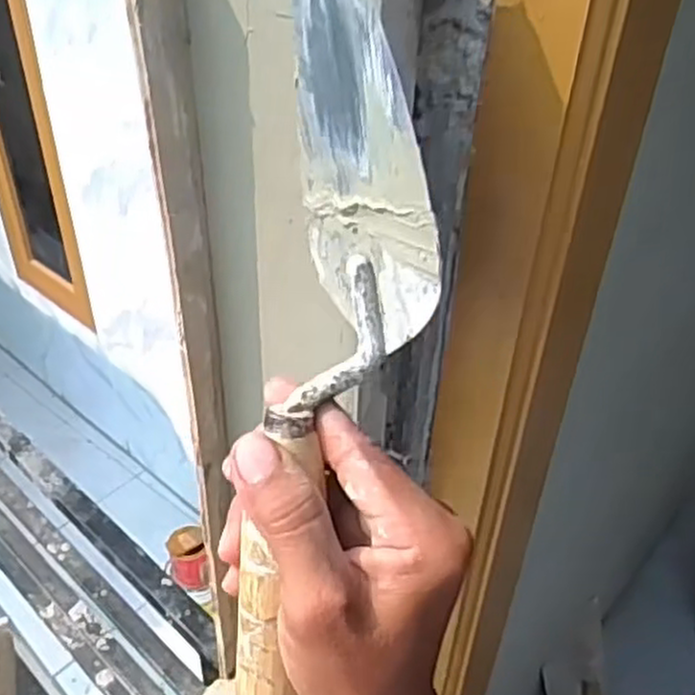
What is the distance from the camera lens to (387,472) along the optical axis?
0.28 meters

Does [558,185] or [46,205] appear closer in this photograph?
[558,185]

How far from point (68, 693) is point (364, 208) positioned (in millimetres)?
1839

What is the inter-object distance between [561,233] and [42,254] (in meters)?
2.10

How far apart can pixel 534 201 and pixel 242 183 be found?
13.5 centimetres

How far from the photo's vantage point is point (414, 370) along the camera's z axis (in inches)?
16.94

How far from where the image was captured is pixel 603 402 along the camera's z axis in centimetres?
132.1

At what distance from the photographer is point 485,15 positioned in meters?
0.32

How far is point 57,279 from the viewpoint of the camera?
219.9cm

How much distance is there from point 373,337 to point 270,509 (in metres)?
0.08

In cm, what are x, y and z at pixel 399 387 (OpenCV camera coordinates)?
(2.9, 2.4, 44.4)

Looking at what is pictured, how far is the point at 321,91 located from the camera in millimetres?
282

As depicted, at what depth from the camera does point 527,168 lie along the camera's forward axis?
0.34m

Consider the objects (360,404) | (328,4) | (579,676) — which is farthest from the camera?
(579,676)

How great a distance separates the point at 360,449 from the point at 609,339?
41.35 inches

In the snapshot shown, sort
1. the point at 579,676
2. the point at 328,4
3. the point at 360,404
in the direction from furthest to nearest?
the point at 579,676
the point at 360,404
the point at 328,4

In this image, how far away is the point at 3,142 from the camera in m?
2.02

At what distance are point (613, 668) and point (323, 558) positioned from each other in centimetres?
151.8

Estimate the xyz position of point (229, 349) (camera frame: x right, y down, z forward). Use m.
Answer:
(-0.068, 0.001, 0.432)

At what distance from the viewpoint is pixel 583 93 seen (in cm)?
31.2

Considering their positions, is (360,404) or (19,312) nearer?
(360,404)

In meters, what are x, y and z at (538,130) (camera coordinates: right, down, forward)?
(0.078, -0.089, 0.325)

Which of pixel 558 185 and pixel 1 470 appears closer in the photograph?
pixel 558 185
